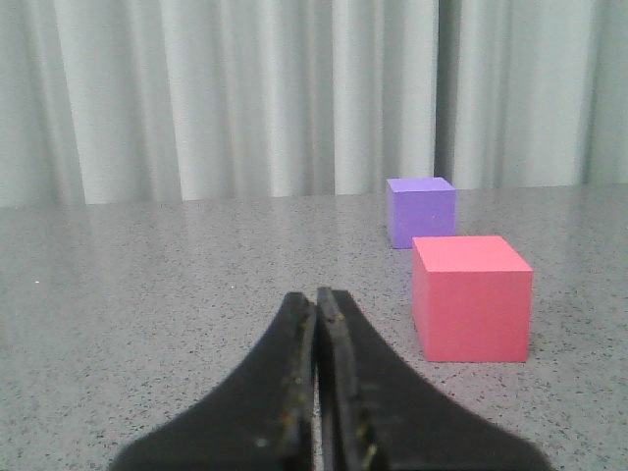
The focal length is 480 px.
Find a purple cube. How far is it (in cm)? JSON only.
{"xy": [422, 203], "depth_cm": 47.3}
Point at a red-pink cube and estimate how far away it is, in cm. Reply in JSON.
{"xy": [472, 282], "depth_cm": 28.0}
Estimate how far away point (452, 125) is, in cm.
71.0
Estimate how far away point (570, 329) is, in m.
0.328
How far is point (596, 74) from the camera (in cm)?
69.7
